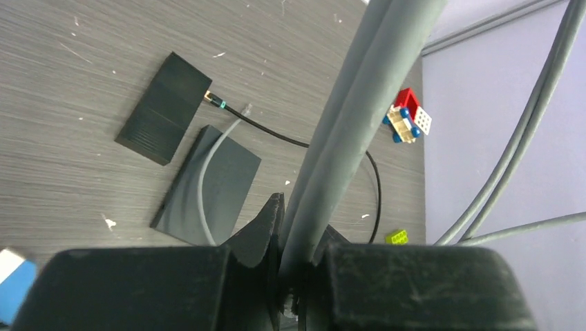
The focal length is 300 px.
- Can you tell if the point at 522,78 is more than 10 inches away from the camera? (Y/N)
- Y
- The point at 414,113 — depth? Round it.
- About 81 centimeters
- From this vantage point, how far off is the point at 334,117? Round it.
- About 6 centimeters
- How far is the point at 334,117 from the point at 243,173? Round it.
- About 40 centimeters
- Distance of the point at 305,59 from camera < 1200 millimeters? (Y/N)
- Y
